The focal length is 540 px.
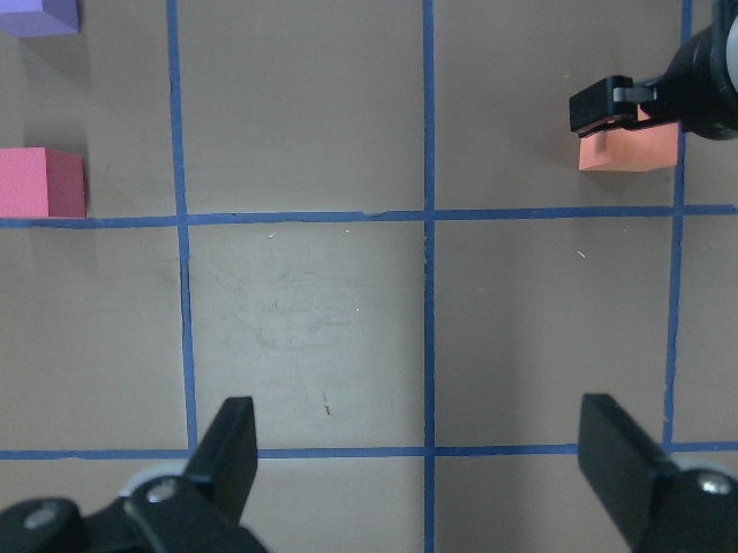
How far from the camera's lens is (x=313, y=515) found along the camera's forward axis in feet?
1.825

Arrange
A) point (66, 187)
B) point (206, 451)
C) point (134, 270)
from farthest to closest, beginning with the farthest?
point (134, 270) → point (66, 187) → point (206, 451)

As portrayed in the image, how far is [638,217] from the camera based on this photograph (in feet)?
1.714

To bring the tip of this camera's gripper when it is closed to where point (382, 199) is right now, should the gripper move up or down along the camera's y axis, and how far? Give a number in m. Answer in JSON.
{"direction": "up", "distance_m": 0.111}

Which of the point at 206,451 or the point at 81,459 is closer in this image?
the point at 206,451

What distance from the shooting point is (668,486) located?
0.345 ft

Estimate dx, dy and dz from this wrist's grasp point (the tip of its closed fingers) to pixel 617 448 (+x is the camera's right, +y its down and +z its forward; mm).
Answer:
(42, 0, -39)

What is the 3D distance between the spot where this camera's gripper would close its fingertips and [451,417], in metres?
0.404

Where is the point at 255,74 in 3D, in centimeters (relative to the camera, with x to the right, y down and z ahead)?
(-11.6, -19.0, 51.0)

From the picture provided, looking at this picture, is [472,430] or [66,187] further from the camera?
[472,430]

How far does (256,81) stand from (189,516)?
0.482 m

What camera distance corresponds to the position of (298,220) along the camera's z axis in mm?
524

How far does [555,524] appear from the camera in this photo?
0.556 m

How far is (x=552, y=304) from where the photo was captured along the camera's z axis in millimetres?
532

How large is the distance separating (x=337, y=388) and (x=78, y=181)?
0.319 meters

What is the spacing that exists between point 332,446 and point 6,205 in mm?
372

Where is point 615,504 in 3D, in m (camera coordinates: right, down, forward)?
(0.054, 0.052, 0.122)

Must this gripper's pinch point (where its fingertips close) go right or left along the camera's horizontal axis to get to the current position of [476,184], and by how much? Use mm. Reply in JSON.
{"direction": "right", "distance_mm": 83}

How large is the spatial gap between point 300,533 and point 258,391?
0.518 ft

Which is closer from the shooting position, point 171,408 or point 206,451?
point 206,451

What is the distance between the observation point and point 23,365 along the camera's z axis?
21.28 inches

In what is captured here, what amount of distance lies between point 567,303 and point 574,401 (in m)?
0.100

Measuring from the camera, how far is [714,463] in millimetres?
548

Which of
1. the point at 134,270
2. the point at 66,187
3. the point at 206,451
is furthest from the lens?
the point at 134,270

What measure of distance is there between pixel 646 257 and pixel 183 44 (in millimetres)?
489

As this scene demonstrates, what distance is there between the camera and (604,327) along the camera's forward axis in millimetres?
534

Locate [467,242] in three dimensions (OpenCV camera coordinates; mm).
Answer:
(87, -32, 526)
